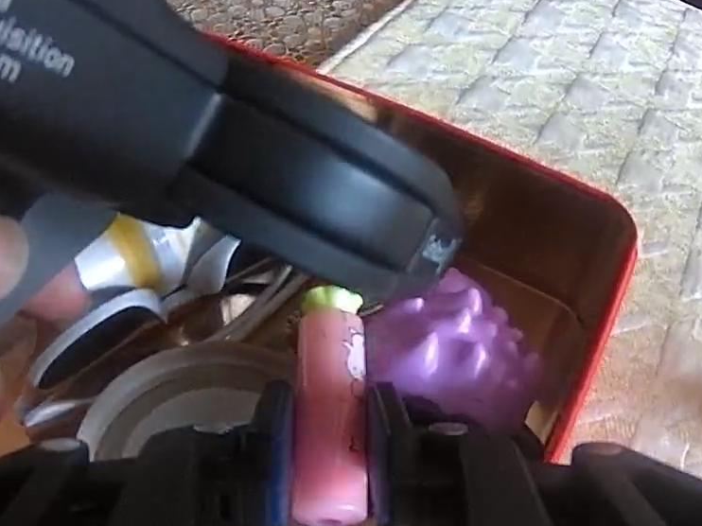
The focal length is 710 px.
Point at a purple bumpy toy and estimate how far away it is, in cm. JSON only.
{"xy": [449, 345], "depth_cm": 17.7}
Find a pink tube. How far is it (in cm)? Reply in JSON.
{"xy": [328, 495], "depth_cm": 12.0}
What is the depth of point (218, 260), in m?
0.215
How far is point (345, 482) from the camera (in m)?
0.120
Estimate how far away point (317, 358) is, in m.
0.136
